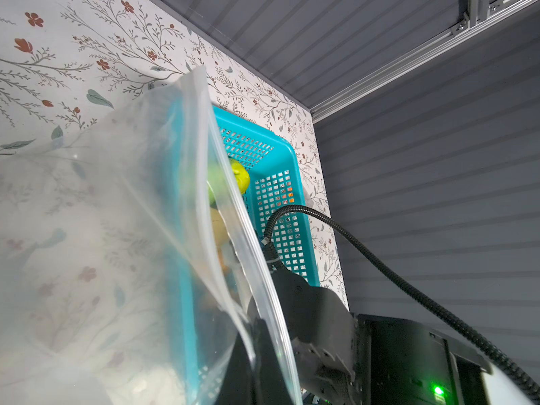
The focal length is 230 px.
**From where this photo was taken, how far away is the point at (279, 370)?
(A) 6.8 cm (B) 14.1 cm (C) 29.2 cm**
(A) 6.8 cm

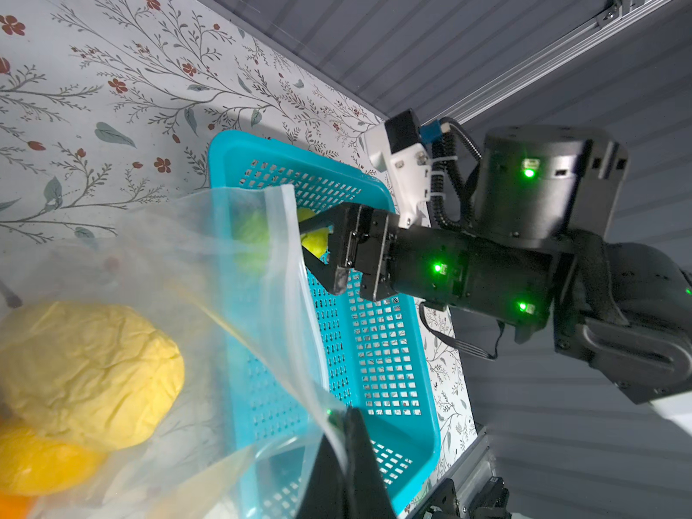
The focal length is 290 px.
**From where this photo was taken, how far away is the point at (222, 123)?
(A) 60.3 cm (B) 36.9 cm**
(B) 36.9 cm

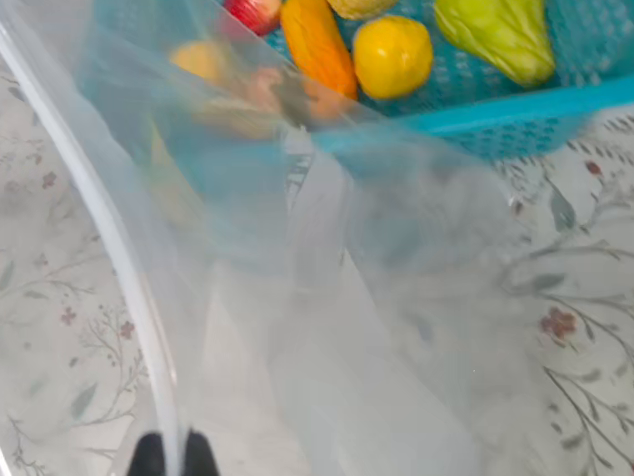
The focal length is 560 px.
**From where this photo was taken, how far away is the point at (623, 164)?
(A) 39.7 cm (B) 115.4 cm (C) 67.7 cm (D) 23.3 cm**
(A) 39.7 cm

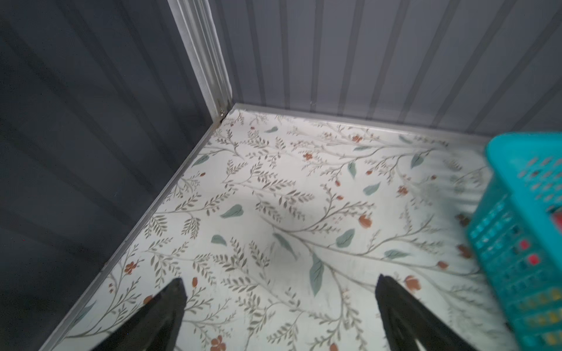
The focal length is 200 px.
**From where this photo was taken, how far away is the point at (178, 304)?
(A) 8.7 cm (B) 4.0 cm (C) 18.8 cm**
(A) 8.7 cm

